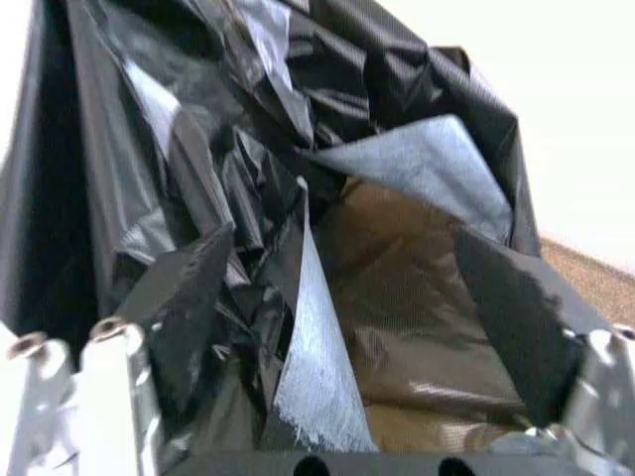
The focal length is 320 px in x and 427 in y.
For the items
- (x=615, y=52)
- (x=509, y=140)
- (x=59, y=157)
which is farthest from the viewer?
(x=615, y=52)

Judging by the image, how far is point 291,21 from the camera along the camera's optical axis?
188 millimetres

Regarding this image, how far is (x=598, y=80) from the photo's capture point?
0.469 m

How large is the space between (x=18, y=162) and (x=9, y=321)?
74 millimetres

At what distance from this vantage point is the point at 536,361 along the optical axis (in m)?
0.089

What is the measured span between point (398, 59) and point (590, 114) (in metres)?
0.470

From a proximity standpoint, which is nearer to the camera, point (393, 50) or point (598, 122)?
point (393, 50)

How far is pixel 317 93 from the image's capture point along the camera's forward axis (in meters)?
0.193

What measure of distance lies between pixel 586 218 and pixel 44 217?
0.702 meters

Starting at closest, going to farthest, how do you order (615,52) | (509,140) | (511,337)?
(511,337) < (509,140) < (615,52)

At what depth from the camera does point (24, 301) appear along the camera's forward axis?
0.201m

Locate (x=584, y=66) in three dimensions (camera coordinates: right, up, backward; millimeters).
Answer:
(387, 189, -464)

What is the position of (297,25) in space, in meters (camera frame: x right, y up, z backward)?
(-0.012, 0.095, -0.188)

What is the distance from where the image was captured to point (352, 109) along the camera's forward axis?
19.2 centimetres

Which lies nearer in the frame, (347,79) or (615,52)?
(347,79)

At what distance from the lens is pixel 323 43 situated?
0.185 meters

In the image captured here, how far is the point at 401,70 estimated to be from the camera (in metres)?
0.179

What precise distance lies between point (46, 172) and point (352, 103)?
201 mm

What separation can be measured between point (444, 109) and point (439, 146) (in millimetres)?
23

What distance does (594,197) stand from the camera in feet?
1.718

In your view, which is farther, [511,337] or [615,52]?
[615,52]

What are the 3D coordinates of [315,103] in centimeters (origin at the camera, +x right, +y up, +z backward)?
(-0.2, 6.1, -19.2)
